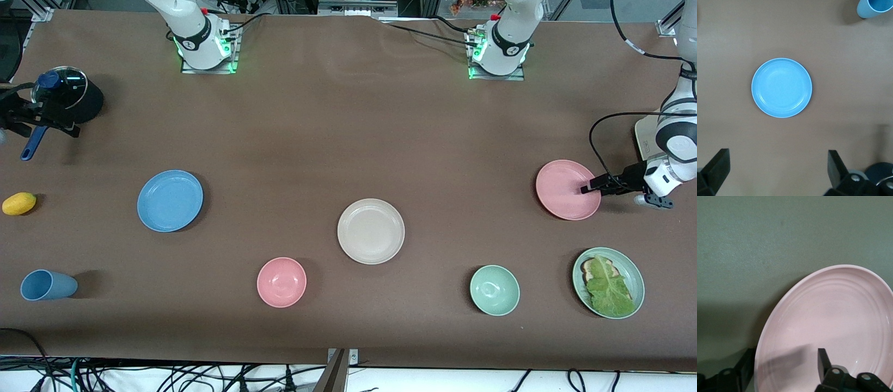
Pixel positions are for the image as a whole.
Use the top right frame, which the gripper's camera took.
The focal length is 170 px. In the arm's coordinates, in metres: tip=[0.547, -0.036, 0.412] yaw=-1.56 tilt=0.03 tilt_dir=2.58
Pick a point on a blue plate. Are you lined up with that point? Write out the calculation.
Blue plate: pixel (781, 87)
Going straight down, the gripper lands at: (788, 94)
Error right in the image: about -0.025 m
Error up in the image: about 0.021 m
Image right, in the arm's axes = (cos(yaw), sin(yaw)) = (cos(-1.56), sin(-1.56)) = (0.011, -1.000)
Image up, in the arm's axes = (-sin(yaw), cos(yaw)) = (1.000, 0.011)
Move = error right * image right + error up * image up = -0.025 * (0.011, -1.000) + 0.021 * (1.000, 0.011) = (0.021, 0.025) m
Target = tip + move = (0.547, -0.036) + (0.021, 0.025) = (0.568, -0.011) m
Distance to move = sqrt(0.021^2 + 0.025^2) = 0.033 m
Lined up (within 0.02 m)? 0.033 >= 0.02, so no
